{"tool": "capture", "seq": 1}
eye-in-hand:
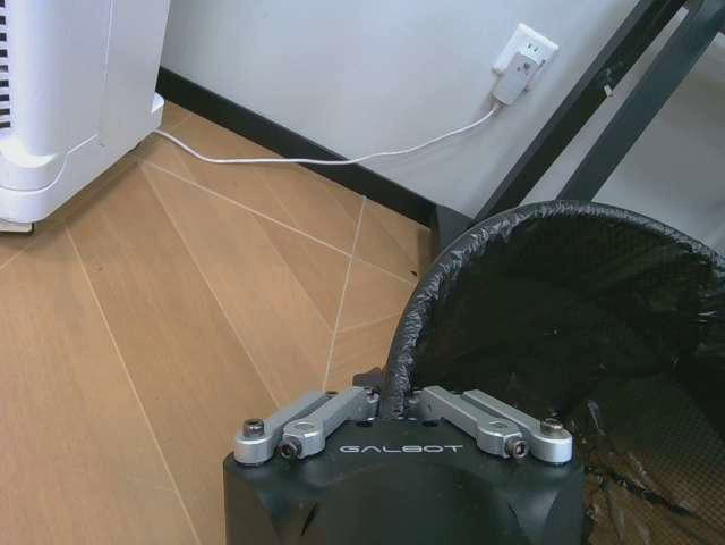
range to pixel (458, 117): 88.0 centimetres
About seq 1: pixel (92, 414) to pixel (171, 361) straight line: 9.9 centimetres
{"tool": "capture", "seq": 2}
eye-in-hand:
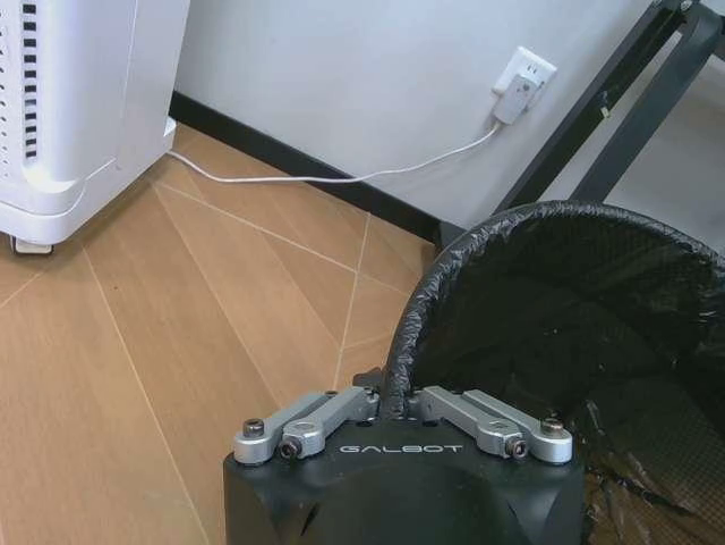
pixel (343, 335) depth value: 71.2 centimetres
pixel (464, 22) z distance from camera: 78.3 centimetres
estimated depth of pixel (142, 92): 56.4 centimetres
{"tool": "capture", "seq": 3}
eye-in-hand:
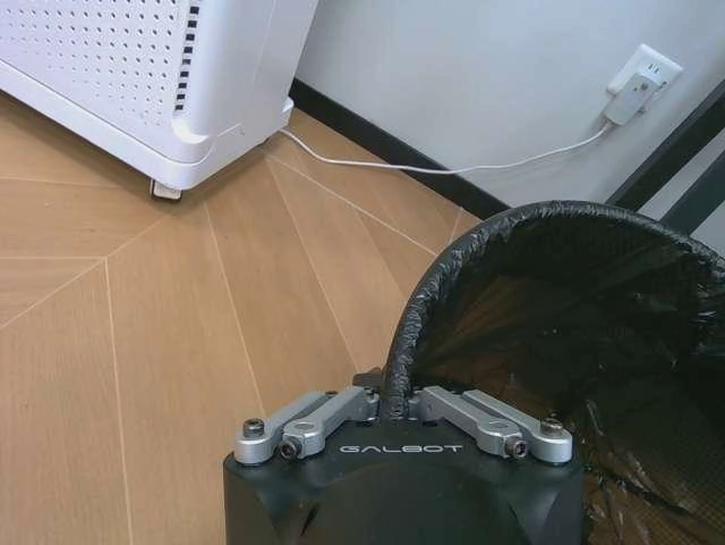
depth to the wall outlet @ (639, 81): 77.0 centimetres
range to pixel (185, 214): 65.9 centimetres
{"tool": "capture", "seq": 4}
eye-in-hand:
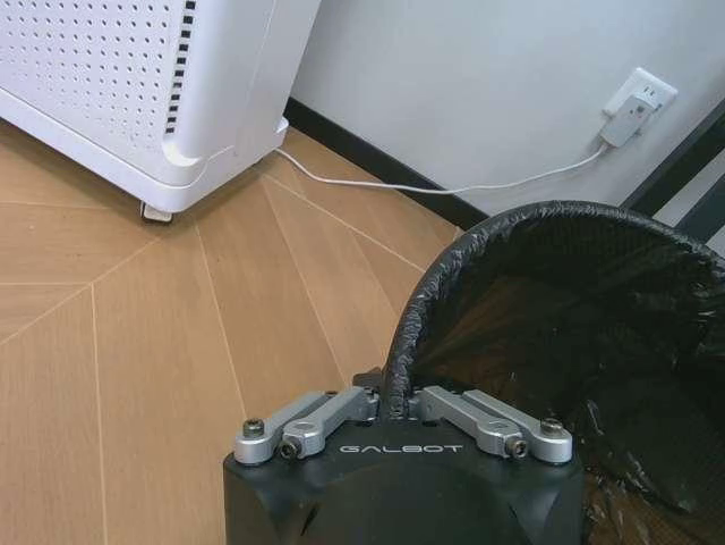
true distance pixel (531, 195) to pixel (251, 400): 71.6 centimetres
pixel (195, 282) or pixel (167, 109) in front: pixel (167, 109)
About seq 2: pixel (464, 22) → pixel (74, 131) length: 65.3 centimetres
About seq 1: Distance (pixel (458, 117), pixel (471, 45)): 12.9 centimetres
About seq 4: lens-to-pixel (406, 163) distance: 99.4 centimetres
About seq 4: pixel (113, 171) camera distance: 56.5 centimetres
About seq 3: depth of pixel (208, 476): 43.2 centimetres
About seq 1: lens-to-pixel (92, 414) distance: 44.4 centimetres
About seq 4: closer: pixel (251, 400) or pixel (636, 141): pixel (251, 400)
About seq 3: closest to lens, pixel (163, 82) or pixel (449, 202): pixel (163, 82)
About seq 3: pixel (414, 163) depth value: 100.6 centimetres
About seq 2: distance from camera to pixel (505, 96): 82.3 centimetres
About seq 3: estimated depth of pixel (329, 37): 92.9 centimetres
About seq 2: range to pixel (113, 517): 40.7 centimetres
